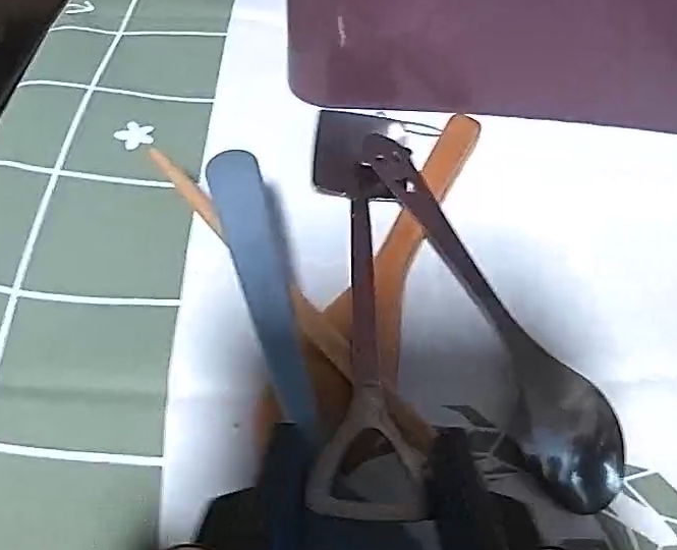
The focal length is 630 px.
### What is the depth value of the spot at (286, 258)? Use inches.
7.1 inches.

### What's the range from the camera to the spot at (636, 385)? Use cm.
15.8 centimeters.

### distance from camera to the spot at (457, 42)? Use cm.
20.8 centimeters.

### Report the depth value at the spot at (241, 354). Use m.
0.158 meters.

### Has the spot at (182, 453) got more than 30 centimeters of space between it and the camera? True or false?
False.

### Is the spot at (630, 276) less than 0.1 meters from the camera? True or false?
False.

